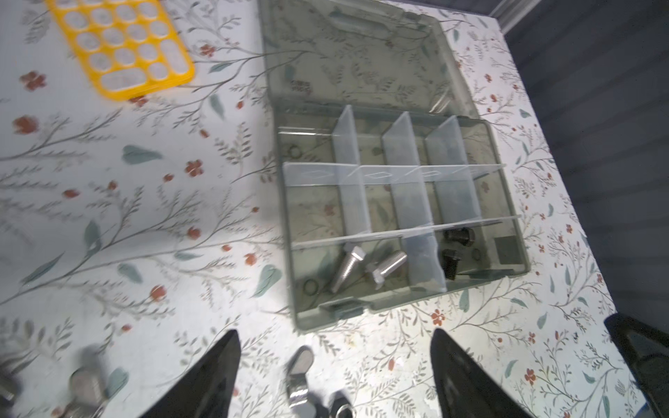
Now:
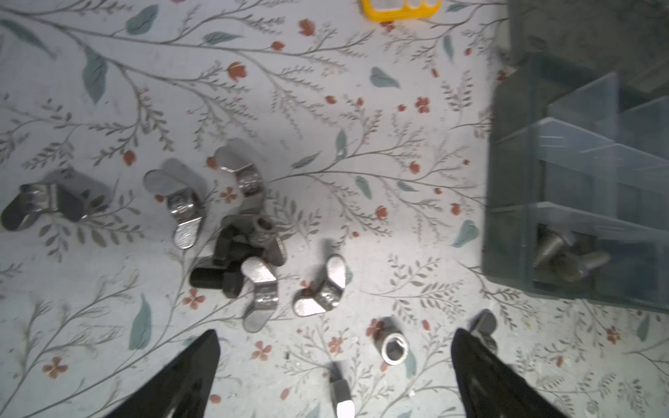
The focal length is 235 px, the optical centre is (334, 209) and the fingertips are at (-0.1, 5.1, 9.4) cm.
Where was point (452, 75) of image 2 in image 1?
[225, 131]
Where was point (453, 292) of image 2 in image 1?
[261, 343]
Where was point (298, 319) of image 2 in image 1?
out of view
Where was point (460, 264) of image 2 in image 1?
[265, 312]
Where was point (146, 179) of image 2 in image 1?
out of view
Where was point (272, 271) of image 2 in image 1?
out of view
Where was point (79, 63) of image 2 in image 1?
out of view
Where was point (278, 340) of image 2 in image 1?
out of view
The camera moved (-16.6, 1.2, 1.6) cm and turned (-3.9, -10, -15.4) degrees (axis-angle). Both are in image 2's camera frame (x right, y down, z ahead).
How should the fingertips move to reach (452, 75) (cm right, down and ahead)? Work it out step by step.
Same point in image 1: (225, 131)
Lens distortion: small
With the camera's turn undone = (225, 131) rotated by (3.9, 10, 15.4) degrees = (294, 97)
Shift in x = 294 − 452 = -158 px
Pixels from centre = 294 − 334 = -40 px
Depth = (focal length × move right − pixels from centre × move ahead) / shift = (235 × (-16.6) − (-40) × 1.6) / (-158) = (-3901 − (-64)) / (-158) = -3837 / (-158) = 24.3 cm
Right of the camera ≈ 12.2 cm
Down from the camera ≈ -12.9 cm
From the fingertips = (right, down, depth) − fingertips = (12.2, -12.9, 24.3) − (-0.1, 5.1, 9.4) = (12.3, -18.0, 14.9) cm
Between the fingers? no
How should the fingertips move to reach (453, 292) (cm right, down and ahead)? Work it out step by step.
Same point in image 1: (261, 343)
Lens distortion: small
With the camera's turn undone = (261, 343) rotated by (3.9, 10, 15.4) degrees = (277, 300)
Shift in x = 277 − 453 = -176 px
Pixels from centre = 277 − 334 = -57 px
Depth = (focal length × move right − pixels from centre × move ahead) / shift = (235 × (-16.6) − (-57) × 1.6) / (-176) = (-3901 − (-91.2)) / (-176) = -3809.8 / (-176) = 21.6 cm
Right of the camera ≈ 10.9 cm
Down from the camera ≈ 7.1 cm
From the fingertips = (right, down, depth) − fingertips = (10.9, 7.1, 21.6) − (-0.1, 5.1, 9.4) = (11.0, 2.0, 12.2) cm
Between the fingers? no
